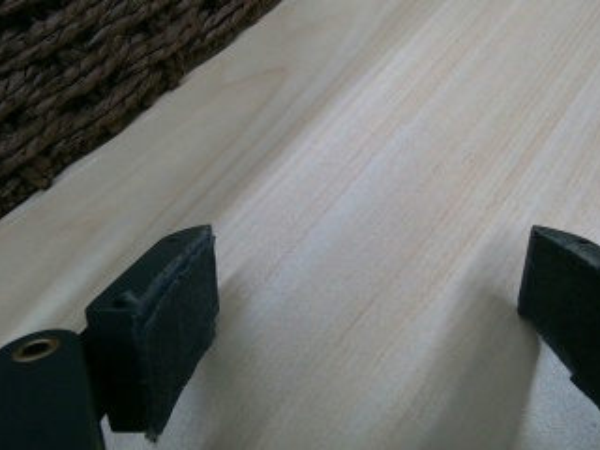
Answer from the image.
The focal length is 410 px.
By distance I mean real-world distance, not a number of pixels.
The distance of the spot at [164, 32] from the spot at [137, 184] is about 4.7 centimeters.
The depth of the spot at [387, 287] is 10.6 centimeters.
The image puts the spot at [310, 149] at a depth of 12.8 centimeters.
The image puts the spot at [164, 32] at a depth of 12.7 centimeters.
